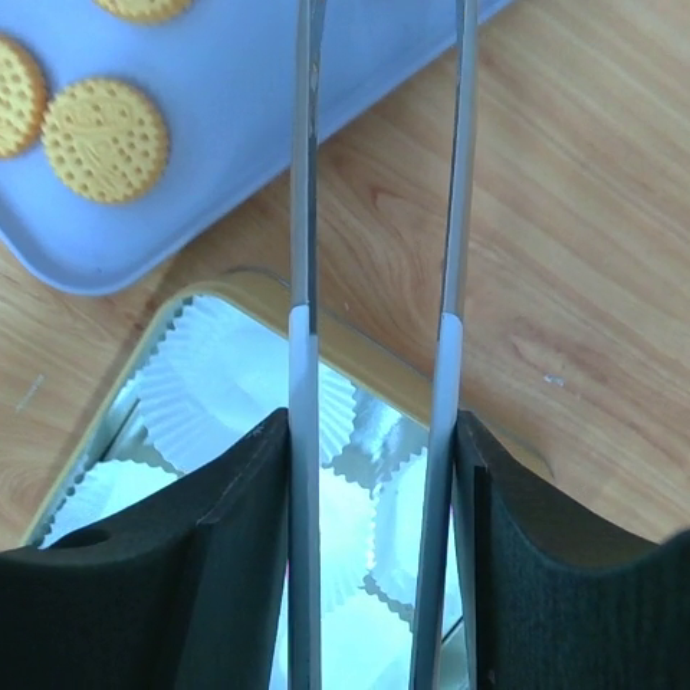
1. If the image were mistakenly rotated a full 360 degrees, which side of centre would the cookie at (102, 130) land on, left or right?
left
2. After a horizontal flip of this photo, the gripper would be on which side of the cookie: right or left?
left
